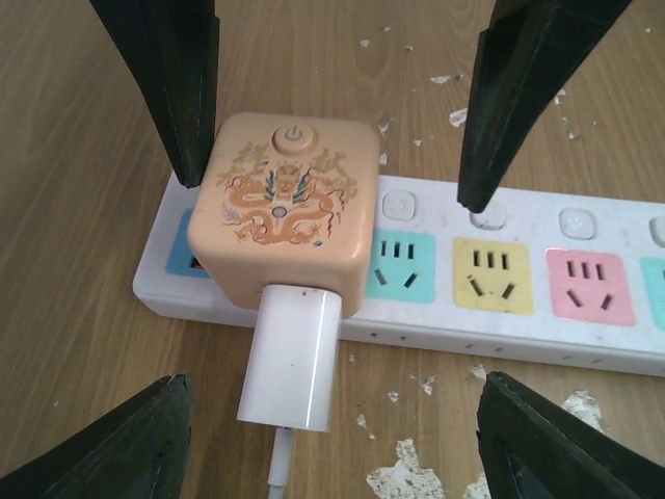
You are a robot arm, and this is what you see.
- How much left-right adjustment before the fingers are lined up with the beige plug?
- Just about 0.6 inches left.
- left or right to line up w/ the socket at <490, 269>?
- From what I can see, right.
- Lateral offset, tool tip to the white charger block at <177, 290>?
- Roughly 2.6 inches left.
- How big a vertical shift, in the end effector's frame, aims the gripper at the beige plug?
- Offset is 1.2 inches up.
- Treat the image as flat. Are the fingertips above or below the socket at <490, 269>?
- In the image, the fingertips are below the socket at <490, 269>.
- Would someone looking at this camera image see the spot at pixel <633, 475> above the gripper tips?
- No.
